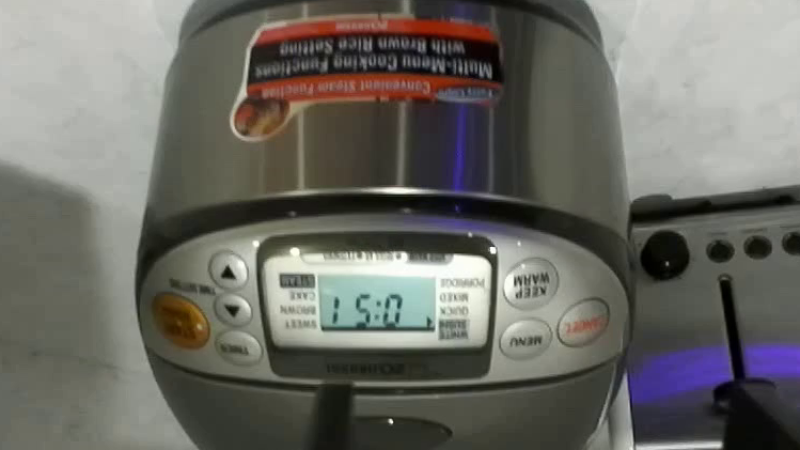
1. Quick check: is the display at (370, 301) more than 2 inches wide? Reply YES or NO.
NO
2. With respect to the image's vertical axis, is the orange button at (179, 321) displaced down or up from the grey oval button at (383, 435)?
up
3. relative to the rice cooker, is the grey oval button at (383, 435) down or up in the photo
down
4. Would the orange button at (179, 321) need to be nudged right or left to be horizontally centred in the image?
right
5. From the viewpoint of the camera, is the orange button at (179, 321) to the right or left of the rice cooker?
left
